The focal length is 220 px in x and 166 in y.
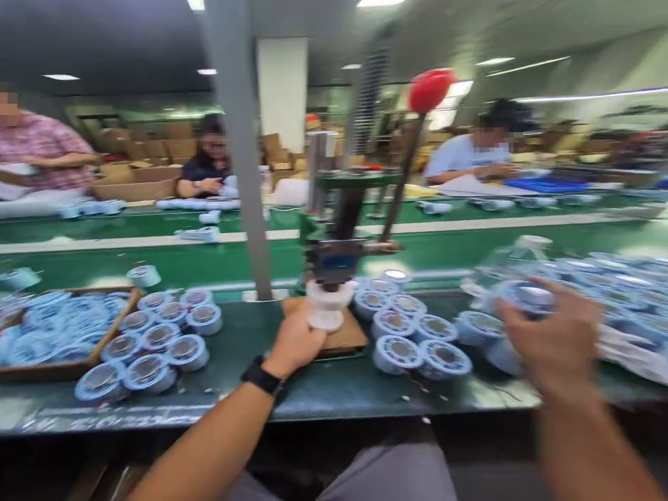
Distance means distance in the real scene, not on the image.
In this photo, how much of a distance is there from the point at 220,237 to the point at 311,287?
50.6cm

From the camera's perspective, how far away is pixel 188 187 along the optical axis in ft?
3.448

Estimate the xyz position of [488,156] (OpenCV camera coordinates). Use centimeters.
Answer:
(86.6, -74.4, 165.0)

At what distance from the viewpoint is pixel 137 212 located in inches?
34.60

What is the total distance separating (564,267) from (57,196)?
6.469ft

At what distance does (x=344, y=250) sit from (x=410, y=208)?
0.986 m

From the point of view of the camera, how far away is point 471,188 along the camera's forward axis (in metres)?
1.440

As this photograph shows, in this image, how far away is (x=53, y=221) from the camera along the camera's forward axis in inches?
28.16

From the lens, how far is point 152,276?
1.489ft

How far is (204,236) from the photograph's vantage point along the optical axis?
66.4 cm

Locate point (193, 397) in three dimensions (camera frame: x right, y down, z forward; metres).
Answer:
(-0.214, 0.307, 0.292)

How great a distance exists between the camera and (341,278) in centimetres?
30.1

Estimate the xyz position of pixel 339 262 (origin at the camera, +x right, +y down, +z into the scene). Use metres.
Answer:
(0.004, 0.019, 0.278)

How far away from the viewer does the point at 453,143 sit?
5.284 feet

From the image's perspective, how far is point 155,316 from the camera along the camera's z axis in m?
0.327
